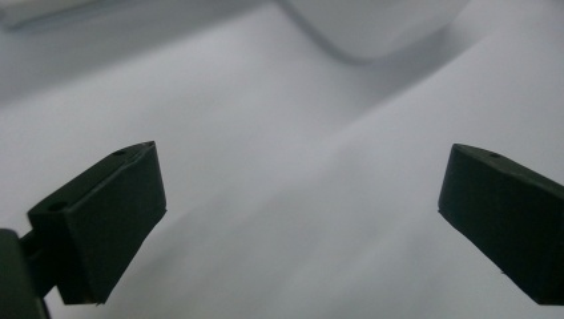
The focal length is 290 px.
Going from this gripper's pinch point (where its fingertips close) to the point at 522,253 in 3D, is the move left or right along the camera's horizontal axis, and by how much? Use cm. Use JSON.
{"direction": "right", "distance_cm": 4.6}

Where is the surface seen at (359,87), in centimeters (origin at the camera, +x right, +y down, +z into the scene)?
(4.4, -4.2, 16.5)

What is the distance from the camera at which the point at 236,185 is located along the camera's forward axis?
128 millimetres

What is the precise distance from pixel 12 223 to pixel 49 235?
0.252ft

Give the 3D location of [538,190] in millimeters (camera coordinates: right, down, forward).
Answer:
(56, 7, 63)

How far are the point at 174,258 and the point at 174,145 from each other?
51 millimetres

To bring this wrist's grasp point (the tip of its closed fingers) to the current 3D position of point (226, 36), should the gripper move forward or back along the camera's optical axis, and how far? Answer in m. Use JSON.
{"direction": "forward", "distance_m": 0.056}

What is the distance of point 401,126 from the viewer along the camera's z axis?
0.156m

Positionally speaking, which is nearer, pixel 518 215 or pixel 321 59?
pixel 518 215

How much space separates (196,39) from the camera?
6.41 inches

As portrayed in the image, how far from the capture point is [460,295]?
0.117m

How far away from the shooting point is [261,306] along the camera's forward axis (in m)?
0.108

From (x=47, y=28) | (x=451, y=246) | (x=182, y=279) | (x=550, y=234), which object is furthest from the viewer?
(x=47, y=28)

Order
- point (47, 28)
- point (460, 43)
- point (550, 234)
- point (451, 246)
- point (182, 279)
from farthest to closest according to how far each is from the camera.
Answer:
point (460, 43) > point (47, 28) > point (451, 246) > point (182, 279) > point (550, 234)

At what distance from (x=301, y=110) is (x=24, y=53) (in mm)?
140

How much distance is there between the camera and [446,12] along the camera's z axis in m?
0.207

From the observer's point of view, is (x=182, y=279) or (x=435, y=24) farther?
(x=435, y=24)

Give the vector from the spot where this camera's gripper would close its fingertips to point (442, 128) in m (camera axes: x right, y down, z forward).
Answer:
(0.079, -0.019, 0.048)

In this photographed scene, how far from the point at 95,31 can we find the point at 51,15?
26 mm

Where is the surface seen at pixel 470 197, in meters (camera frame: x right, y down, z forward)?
(0.052, 0.010, 0.079)

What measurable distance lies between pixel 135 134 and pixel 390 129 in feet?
0.418

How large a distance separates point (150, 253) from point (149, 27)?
0.409ft

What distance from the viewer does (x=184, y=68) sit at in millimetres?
153

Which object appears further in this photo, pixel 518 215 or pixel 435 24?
pixel 435 24

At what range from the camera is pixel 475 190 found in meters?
0.078

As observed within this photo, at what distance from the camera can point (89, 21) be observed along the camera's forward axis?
0.157m

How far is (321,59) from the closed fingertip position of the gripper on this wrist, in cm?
8.5
